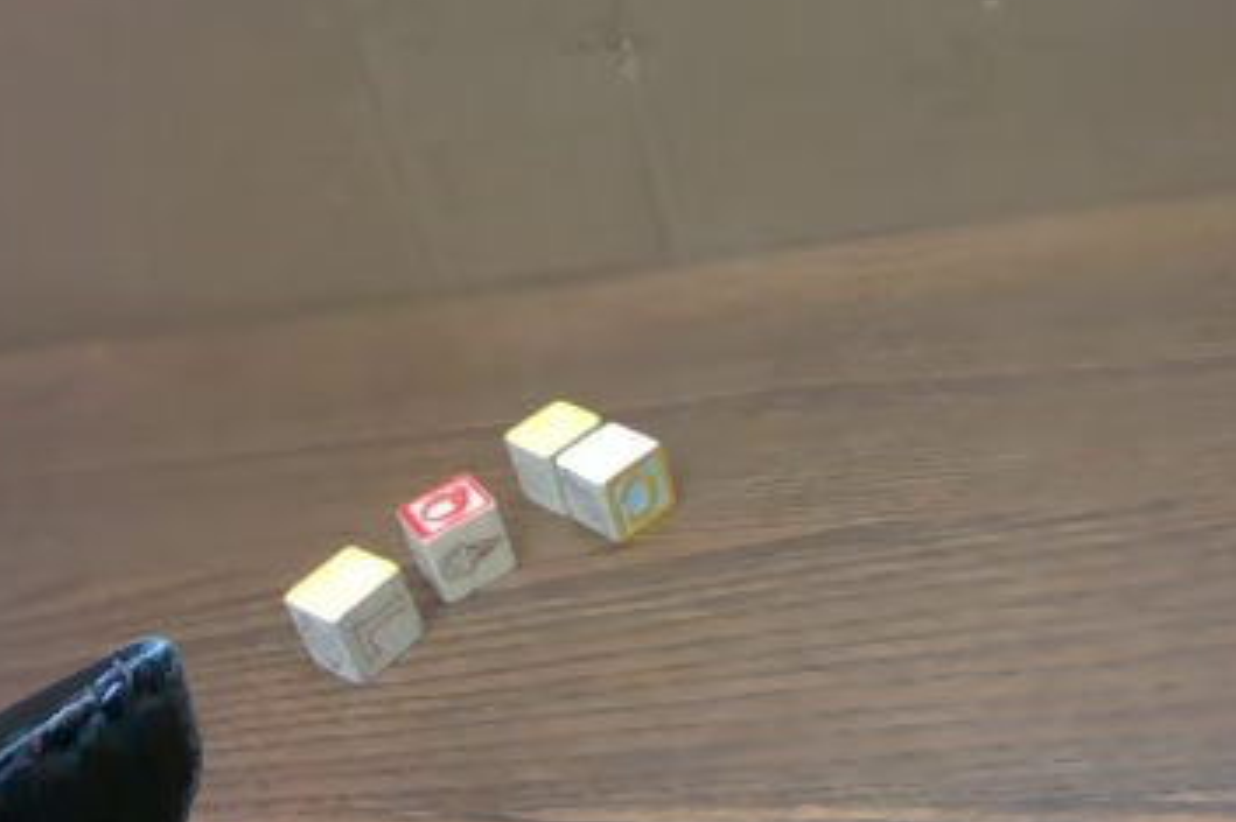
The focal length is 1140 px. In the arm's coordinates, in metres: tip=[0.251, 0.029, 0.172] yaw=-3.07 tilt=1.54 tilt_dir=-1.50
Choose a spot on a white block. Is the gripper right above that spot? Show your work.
White block: at (561, 421)
Going straight down, the gripper lands: below the picture
Offset right in the picture: about -0.107 m
Offset up in the picture: about 0.317 m
Picture right, in the arm's axes = (cos(yaw), sin(yaw)) = (cos(-3.07), sin(-3.07)) = (-0.997, -0.072)
Picture up, in the arm's axes = (-sin(yaw), cos(yaw)) = (0.072, -0.997)
Move = offset right * picture right + offset up * picture up = -0.107 * (-0.997, -0.072) + 0.317 * (0.072, -0.997) = (0.130, -0.308) m
New position = tip + move = (0.251, 0.029) + (0.130, -0.308) = (0.381, -0.279) m
Length of the move = sqrt(0.130^2 + (-0.308)^2) = 0.334 m
Lined up (within 0.02 m)? 0.334 >= 0.02, so no
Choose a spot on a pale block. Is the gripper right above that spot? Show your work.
Pale block: at (453, 522)
Going straight down, the gripper lands: below the picture
Offset right in the picture: about -0.140 m
Offset up in the picture: about 0.262 m
Picture right, in the arm's axes = (cos(yaw), sin(yaw)) = (cos(-3.07), sin(-3.07)) = (-0.997, -0.072)
Picture up, in the arm's axes = (-sin(yaw), cos(yaw)) = (0.072, -0.997)
Move = offset right * picture right + offset up * picture up = -0.140 * (-0.997, -0.072) + 0.262 * (0.072, -0.997) = (0.158, -0.251) m
New position = tip + move = (0.251, 0.029) + (0.158, -0.251) = (0.409, -0.222) m
Length of the move = sqrt(0.158^2 + (-0.251)^2) = 0.297 m
Lined up (within 0.02 m)? 0.297 >= 0.02, so no
